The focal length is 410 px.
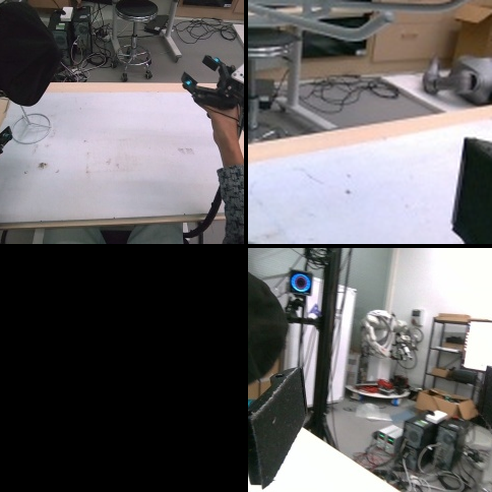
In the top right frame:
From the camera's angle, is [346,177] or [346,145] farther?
[346,145]

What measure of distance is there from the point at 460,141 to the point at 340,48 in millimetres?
2539

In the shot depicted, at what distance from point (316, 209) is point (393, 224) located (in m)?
0.072

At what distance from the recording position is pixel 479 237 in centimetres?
9.9

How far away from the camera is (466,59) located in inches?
113.26

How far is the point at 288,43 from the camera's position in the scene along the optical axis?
1.452 metres

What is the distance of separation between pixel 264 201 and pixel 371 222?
0.104 m

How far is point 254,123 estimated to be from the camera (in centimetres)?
160.9

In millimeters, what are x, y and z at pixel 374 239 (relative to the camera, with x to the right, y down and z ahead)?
(3, 102, 359)

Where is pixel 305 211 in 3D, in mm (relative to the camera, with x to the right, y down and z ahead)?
(-61, 85, 381)

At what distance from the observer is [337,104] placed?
257.0cm

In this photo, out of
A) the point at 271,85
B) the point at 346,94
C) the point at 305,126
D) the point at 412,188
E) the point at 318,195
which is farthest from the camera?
the point at 346,94

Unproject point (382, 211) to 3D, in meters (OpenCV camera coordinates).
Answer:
(0.010, 0.086, 0.402)

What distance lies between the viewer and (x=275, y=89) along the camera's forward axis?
2.410m

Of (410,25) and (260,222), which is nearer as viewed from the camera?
(260,222)

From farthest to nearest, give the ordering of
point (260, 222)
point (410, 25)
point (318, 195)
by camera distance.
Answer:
point (410, 25), point (318, 195), point (260, 222)

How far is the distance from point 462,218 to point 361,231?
10.68 inches

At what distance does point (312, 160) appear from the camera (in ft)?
1.566

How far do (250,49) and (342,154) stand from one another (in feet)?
3.246

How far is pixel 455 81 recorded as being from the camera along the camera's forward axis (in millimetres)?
2881

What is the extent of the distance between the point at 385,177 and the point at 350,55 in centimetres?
268.6

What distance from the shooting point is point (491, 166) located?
0.095 m

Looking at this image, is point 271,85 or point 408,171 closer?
point 408,171
